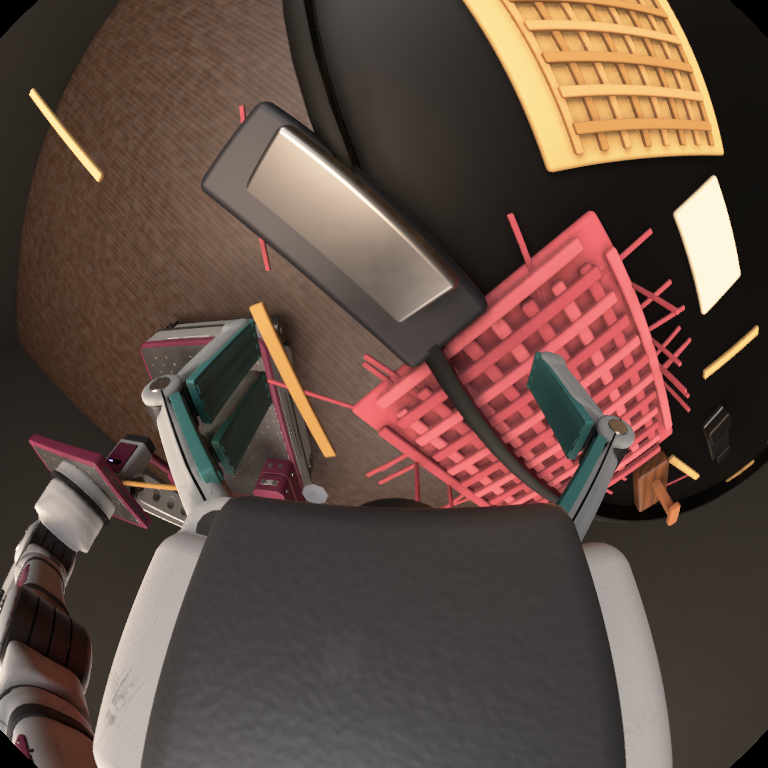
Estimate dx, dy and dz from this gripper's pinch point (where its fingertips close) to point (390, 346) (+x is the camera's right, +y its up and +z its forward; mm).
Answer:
(-1, 19, 95)

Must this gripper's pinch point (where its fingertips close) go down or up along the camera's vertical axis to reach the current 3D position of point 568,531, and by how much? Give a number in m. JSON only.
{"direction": "down", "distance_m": 0.020}

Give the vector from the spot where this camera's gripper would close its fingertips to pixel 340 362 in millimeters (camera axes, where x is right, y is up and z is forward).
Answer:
(-167, 71, 1011)

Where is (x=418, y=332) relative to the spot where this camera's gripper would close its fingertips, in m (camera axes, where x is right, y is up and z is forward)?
(0.019, 0.028, 0.087)

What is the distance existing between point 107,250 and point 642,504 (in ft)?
6.084

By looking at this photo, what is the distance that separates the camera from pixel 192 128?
65.0 cm

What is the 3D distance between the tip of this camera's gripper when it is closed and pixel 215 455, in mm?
84

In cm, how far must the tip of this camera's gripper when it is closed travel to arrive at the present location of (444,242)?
13.2

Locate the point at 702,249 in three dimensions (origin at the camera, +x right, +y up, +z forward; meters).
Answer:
(0.315, 0.133, 0.170)

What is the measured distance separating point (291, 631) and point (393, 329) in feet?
0.696

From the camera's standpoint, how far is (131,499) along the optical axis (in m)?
0.445

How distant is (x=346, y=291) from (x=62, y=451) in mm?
666

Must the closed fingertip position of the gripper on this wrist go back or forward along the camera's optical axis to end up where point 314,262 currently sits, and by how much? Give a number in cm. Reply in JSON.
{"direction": "forward", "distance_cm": 6.1}

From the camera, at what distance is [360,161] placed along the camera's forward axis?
181mm

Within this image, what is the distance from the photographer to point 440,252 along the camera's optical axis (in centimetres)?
18.9

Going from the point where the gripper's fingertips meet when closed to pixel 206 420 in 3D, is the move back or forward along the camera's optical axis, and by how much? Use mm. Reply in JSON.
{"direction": "back", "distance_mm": 41}

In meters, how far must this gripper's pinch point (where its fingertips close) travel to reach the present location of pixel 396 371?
0.137

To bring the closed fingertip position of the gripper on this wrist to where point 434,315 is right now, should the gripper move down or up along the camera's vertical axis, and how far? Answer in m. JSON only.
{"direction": "up", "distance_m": 0.039}

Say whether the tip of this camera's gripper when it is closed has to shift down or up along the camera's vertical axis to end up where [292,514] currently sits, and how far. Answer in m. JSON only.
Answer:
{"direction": "down", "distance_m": 0.018}

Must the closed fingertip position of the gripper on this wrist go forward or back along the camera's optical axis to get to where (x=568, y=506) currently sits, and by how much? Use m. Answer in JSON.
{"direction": "back", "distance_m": 0.071}
